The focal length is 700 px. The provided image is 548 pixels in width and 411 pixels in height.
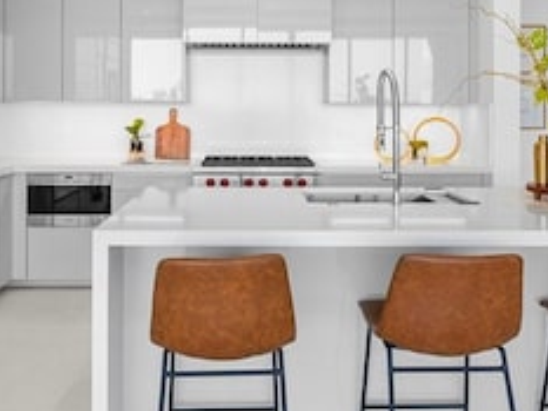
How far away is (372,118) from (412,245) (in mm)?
3206

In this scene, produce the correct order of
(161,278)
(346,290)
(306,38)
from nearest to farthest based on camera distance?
(161,278), (346,290), (306,38)

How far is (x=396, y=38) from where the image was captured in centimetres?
484

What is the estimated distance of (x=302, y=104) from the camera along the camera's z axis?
5.25m

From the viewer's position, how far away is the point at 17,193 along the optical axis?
466 cm

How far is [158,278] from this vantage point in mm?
2035

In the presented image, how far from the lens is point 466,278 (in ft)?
6.68

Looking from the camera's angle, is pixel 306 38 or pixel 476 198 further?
pixel 306 38

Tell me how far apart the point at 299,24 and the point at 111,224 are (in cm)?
291

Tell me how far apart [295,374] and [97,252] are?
2.98ft

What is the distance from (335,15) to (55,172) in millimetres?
2196

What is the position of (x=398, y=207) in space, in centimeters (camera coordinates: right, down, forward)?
(45, 0, 256)

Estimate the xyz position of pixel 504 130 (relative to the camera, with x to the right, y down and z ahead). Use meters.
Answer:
(1.53, -0.52, 4.65)

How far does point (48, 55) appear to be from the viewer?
487cm

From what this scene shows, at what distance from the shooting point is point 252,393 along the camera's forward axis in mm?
2637

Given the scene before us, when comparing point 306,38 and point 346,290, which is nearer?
point 346,290

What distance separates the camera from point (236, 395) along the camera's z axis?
2635mm

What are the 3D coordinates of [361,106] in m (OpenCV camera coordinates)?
(0.66, -0.76, 5.26)

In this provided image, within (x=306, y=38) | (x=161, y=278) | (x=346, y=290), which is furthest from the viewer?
(x=306, y=38)

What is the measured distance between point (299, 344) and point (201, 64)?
3.04 m

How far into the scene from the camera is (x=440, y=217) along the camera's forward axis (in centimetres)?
240

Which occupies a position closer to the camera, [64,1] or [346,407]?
[346,407]

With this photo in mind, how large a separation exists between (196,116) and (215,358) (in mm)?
3402
